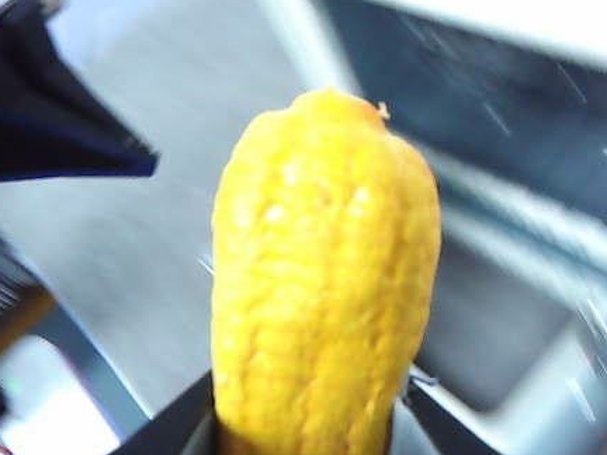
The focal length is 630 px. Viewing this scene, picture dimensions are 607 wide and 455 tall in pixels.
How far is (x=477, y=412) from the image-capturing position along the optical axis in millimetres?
401

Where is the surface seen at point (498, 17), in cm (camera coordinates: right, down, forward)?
(8.7, -9.3, 28.9)

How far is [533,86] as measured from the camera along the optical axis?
498 millimetres

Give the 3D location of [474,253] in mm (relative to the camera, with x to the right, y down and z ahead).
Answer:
(127, 19, 470)

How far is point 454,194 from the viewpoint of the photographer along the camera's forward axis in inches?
18.26

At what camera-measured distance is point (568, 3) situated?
0.273 meters

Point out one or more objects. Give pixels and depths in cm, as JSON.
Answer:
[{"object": "corn", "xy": [321, 336], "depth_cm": 9.8}]

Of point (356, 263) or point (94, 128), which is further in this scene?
point (94, 128)

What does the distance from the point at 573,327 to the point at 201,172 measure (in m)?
0.389

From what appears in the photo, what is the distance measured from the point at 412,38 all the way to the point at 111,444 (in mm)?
401

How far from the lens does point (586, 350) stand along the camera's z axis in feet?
1.301

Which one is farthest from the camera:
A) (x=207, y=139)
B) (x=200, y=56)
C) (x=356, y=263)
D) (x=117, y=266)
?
(x=200, y=56)

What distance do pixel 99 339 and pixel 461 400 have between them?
0.329 metres

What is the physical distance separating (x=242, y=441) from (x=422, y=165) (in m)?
0.055

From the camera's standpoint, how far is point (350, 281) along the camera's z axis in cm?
9.6

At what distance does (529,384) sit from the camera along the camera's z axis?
1.303 ft

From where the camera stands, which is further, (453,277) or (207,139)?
(207,139)

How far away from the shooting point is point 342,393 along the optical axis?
0.100 metres
